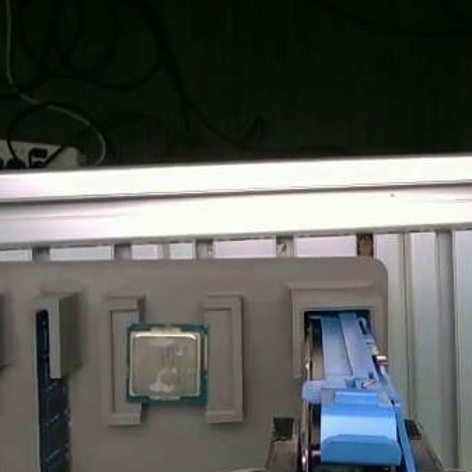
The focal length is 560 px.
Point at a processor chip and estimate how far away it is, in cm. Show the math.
Position in the image: (167, 353)
Edges: (166, 401), (168, 326)
Size in the image = √((168 − 166)² + (401 − 326)²) = 75 px
Real size ≈ 3.5 cm
Depth = focal length × real size / size in the image = 560 × 3.5 / 75 = 26.1 cm
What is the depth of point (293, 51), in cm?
108.9
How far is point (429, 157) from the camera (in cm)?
27.9
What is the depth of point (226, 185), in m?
0.274
